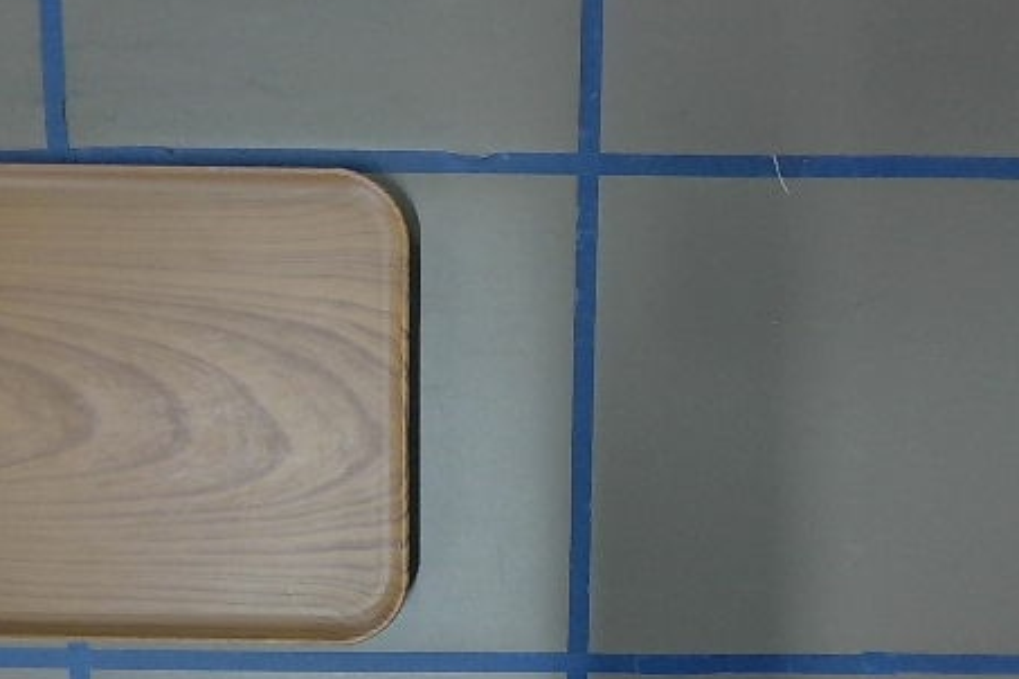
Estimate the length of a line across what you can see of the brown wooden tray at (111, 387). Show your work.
True span ≈ 22.4 cm
Opposite edges: (107, 635), (114, 167)
Span in pixels = √((114 − 107)² + (635 − 167)²) = 468 px
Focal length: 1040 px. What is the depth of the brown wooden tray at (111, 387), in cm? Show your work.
Depth = focal length × true span ÷ span in pixels = 1040 × 22.4 ÷ 468 = 49.8 cm
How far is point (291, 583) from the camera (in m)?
0.501
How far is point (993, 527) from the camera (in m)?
0.502
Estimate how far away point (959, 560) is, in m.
0.504
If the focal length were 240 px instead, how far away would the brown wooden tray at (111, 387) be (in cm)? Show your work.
Depth = focal length × true span ÷ span in pixels = 240 × 22.4 ÷ 468 = 11.5 cm
